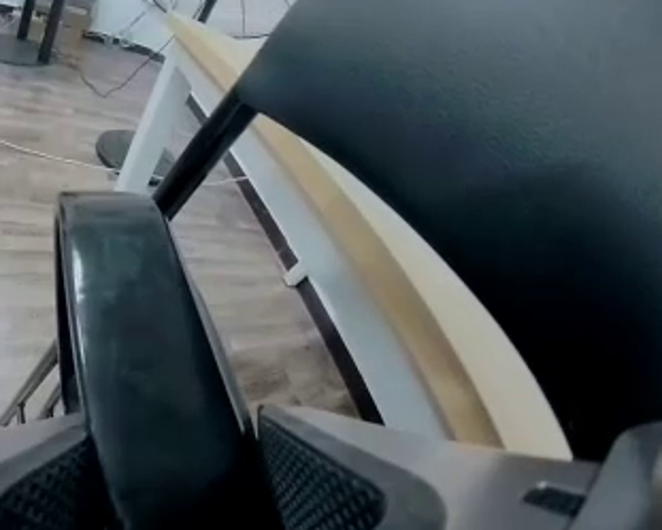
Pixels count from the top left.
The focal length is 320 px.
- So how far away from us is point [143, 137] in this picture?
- 20.4 inches
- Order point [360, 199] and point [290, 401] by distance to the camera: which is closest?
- point [360, 199]
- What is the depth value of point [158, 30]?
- 90.4 inches
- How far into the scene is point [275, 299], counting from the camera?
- 54.8 inches
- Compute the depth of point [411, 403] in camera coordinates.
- 8.9 inches
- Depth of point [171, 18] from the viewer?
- 16.0 inches
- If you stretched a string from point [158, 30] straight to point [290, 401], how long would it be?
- 127.1 inches
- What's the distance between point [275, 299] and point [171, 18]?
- 44.8 inches
